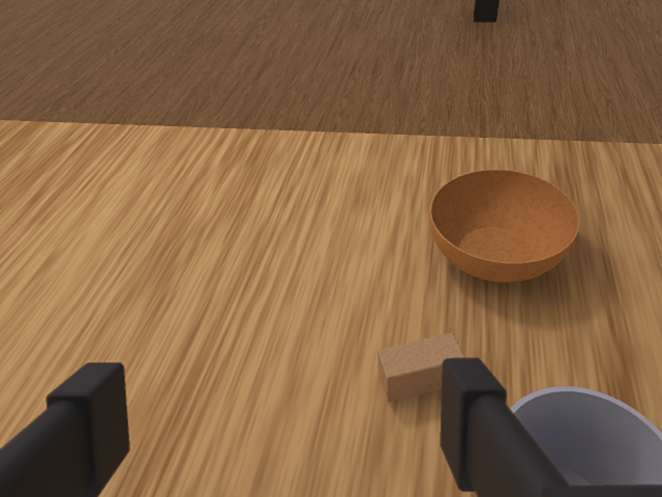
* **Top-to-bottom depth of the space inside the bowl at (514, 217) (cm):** 4.4 centimeters
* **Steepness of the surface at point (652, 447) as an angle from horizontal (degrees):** 89 deg
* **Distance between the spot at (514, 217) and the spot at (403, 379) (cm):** 20.2 centimeters
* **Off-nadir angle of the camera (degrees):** 46 deg
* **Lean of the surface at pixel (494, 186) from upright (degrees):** 16 deg
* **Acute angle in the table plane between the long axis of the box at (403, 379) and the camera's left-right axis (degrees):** 12 deg
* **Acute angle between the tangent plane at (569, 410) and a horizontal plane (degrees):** 88 deg
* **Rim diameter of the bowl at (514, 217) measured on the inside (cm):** 11.1 centimeters
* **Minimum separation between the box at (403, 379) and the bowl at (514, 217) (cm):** 5.9 centimeters
